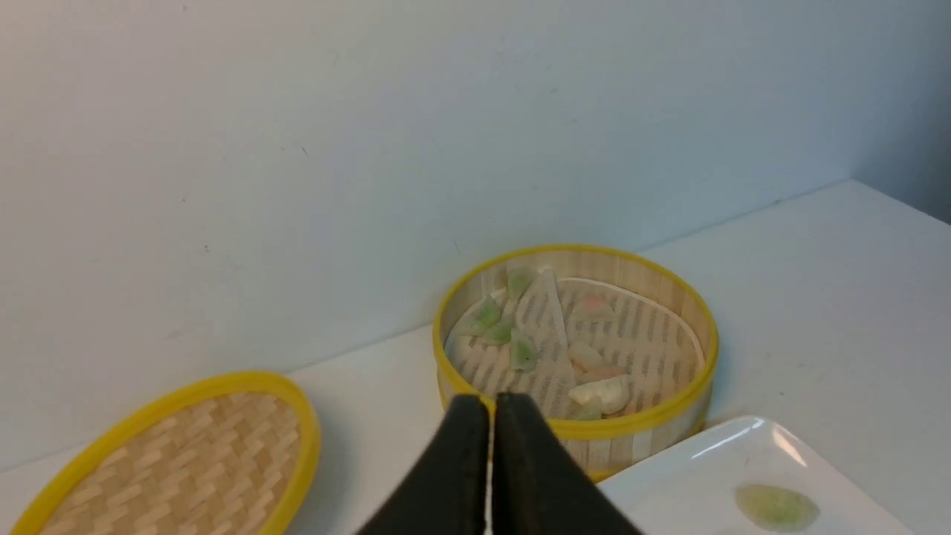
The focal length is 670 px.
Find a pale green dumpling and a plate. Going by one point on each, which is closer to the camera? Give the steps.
Pale green dumpling: pixel (523, 354), depth: about 62.9 cm
Plate: pixel (672, 493), depth: about 54.5 cm
Compare the depths: 54.5 < 62.9
Closer: plate
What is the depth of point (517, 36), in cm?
59.2
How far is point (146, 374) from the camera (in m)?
0.615
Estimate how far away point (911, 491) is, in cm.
54.2
